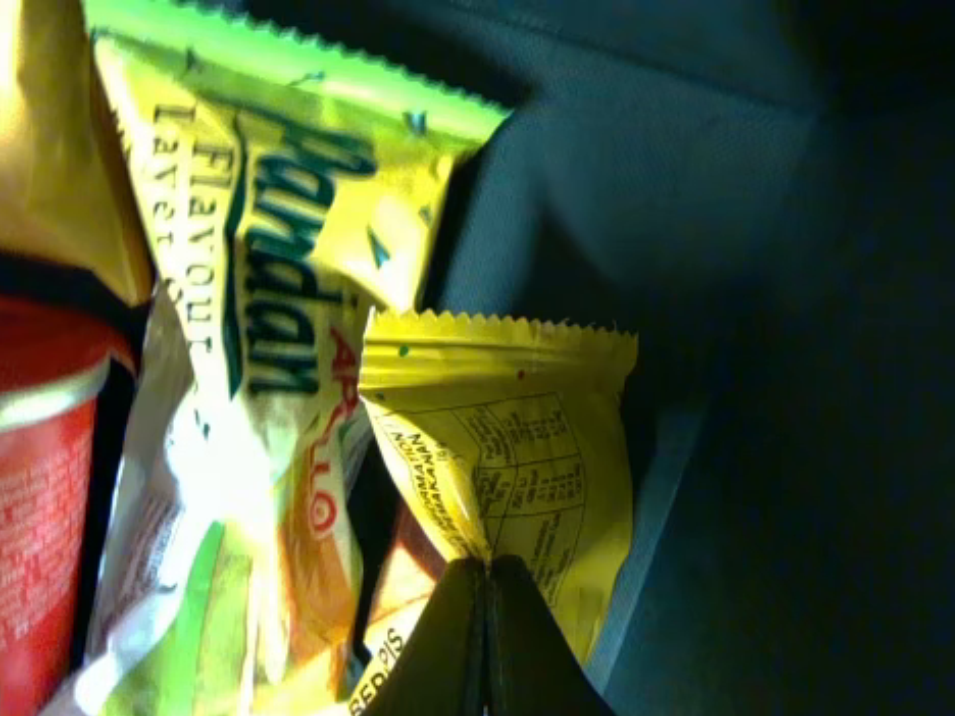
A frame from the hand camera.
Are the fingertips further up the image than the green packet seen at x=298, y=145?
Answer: no
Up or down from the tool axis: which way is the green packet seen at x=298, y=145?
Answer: up
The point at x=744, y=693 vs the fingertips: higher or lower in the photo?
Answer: lower
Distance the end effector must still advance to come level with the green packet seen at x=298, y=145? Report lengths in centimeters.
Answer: 2.0 centimeters
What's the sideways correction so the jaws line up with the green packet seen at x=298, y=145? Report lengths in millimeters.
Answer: 24 millimeters left
